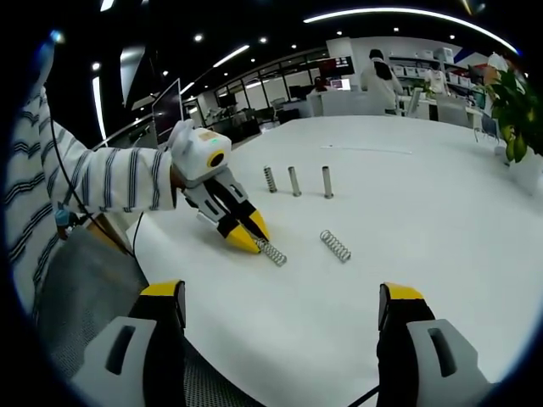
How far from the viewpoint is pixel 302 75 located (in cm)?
449.1

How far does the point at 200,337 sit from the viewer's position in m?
0.157

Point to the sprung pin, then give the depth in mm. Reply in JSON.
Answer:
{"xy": [270, 178], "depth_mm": 362}

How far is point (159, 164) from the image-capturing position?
230 mm

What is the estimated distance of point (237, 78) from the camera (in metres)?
4.735

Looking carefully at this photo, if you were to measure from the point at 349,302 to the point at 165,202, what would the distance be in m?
0.298

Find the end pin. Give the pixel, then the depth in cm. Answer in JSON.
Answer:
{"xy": [327, 181], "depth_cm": 29.8}

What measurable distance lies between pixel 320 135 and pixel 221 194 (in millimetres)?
558

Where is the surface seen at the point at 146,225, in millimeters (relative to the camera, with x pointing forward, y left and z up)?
(433, 398, -56)

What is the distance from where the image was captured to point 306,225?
0.905 feet

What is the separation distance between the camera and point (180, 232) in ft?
1.152

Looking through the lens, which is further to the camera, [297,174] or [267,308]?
[297,174]

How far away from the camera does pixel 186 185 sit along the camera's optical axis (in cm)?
22.0

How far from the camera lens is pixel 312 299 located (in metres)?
0.175

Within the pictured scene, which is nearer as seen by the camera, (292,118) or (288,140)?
(288,140)

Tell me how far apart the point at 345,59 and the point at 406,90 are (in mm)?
2329

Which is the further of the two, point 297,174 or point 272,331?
point 297,174

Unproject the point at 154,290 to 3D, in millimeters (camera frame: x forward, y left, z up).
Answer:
(77, 71, -47)

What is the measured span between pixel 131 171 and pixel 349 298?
350mm
